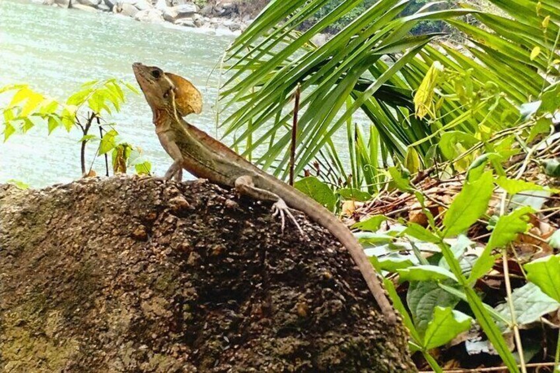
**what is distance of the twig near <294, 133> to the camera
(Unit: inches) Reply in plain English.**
Depth: 40 in.

